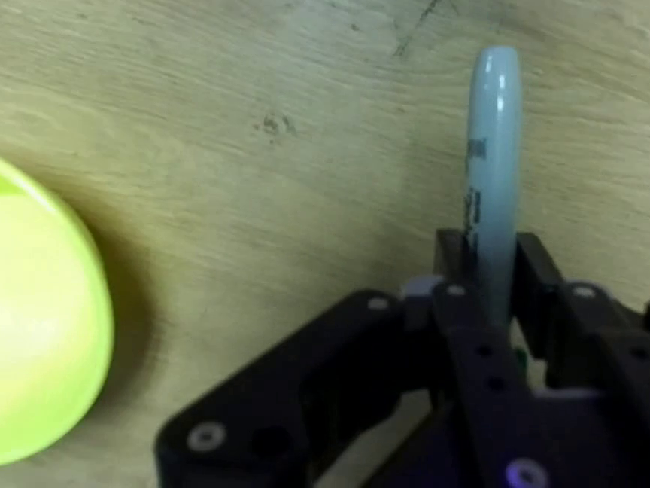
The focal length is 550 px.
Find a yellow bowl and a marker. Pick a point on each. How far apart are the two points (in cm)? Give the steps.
Yellow bowl: at (2, 338), depth ≈ 32.5 cm
Marker: at (494, 132), depth ≈ 15.3 cm
Gap in the image plane ≈ 26.9 cm
Depth gap = 32.5 - 15.3 = 17.2 cm
Straight-line distance = √(gap in the image plane² + depth gap²) = √(26.9² + 17.2²) = 31.9 cm
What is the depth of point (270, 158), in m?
0.308
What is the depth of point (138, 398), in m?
0.349
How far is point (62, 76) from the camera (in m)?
0.299
